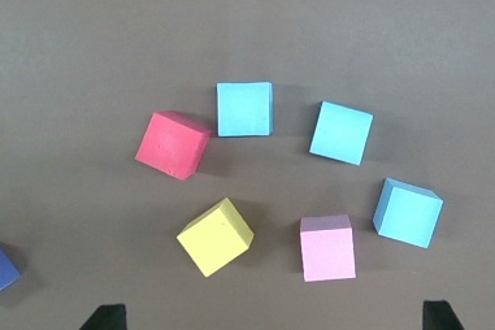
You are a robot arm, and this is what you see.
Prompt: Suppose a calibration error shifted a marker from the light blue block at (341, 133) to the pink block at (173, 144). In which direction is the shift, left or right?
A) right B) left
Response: B

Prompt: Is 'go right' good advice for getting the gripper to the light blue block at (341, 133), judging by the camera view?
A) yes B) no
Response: A

